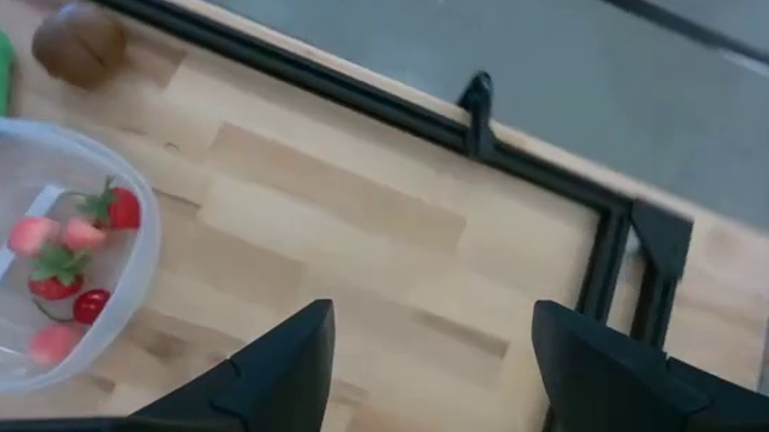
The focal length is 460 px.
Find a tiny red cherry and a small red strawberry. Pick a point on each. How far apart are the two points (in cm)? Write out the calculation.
Tiny red cherry: pixel (90, 304), depth: about 31.7 cm
Small red strawberry: pixel (112, 207), depth: about 32.6 cm
Gap across the image: about 6.9 cm
Depth gap = 32.6 - 31.7 = 0.9 cm
Straight-line distance = sqrt(gap across the image^2 + depth gap^2) = sqrt(6.9^2 + 0.9^2) = 7.0 cm
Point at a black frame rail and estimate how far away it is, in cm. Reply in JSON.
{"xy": [627, 214], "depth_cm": 39.6}
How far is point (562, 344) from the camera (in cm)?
9.1
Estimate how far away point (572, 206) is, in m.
0.409
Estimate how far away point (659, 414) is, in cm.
6.5
